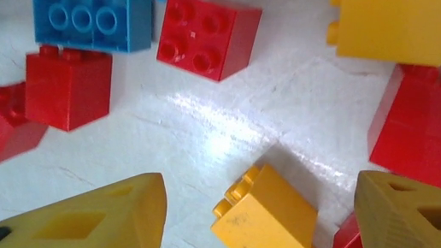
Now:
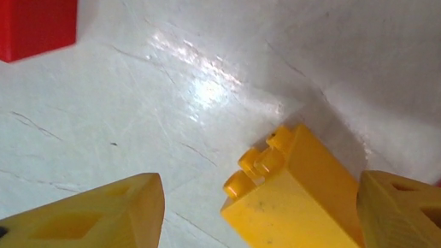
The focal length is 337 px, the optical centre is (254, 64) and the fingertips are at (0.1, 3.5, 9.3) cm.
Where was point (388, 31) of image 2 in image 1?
[314, 97]
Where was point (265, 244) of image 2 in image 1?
out of view
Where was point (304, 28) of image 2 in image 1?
[261, 98]
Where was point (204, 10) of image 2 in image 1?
[196, 88]
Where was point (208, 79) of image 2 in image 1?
[201, 135]
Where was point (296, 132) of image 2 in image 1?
[262, 169]
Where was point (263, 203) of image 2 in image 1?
[237, 218]
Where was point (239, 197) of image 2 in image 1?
[222, 216]
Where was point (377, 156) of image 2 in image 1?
[320, 184]
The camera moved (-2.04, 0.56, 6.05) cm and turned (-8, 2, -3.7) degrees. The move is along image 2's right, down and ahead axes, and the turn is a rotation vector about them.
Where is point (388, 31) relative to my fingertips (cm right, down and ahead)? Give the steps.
Same point in image 1: (314, 97)
Lens distortion: small
With the camera's turn undone = (314, 97) rotated by (8, -2, 3.7) degrees = (301, 53)
Shift in x = 301 - 388 = -87 px
Pixels from centre = 301 - 254 = 47 px
Depth = (focal length · move right - pixels from centre · move ahead) / shift = (337 · (-2.04) - 47 · 6.05) / (-87) = (-687.48 - 284.35) / (-87) = -971.83 / (-87) = 11.2 cm
Right of the camera = (x - centre x) · depth / focal length = (388 - 254) · 11.2 / 337 = 4.5 cm
Down from the camera = (y - centre y) · depth / focal length = (31 - 64) · 11.2 / 337 = -1.1 cm
From the fingertips = (right, down, depth) - fingertips = (4.5, -1.1, 11.2) - (0.1, 3.5, 9.3) = (4.4, -4.6, 1.9) cm
Is that point where the fingertips would close? no
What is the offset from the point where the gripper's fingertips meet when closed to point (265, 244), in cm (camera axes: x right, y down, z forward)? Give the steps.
Same point in image 1: out of view, so can't triangulate
Depth ≈ 11.2 cm
Right of the camera = (x - centre x) · depth / focal length = (265 - 254) · 11.2 / 337 = 0.4 cm
Down from the camera = (y - centre y) · depth / focal length = (244 - 64) · 11.2 / 337 = 6.0 cm
From the fingertips = (right, down, depth) - fingertips = (0.4, 6.0, 11.2) - (0.1, 3.5, 9.3) = (0.3, 2.5, 1.9) cm
Is that point where the fingertips would close? no
